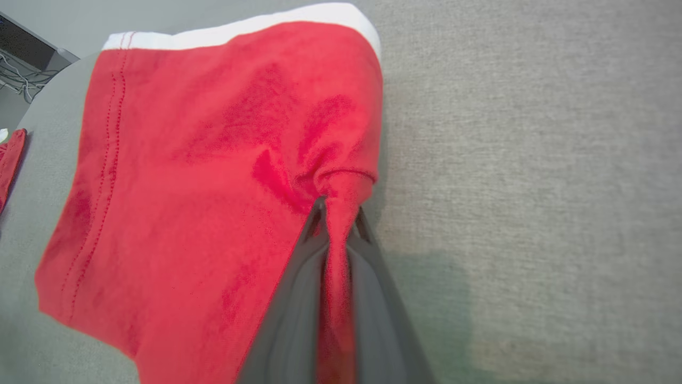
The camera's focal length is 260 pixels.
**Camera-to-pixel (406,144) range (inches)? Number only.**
5.6

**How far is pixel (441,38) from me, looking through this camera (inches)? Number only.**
6.4

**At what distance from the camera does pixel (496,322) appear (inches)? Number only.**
4.1

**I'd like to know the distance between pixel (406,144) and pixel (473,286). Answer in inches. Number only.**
3.0

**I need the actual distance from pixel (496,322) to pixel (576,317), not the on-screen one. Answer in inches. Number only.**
1.1

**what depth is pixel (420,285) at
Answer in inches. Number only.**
4.6

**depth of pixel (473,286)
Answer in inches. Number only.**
4.3

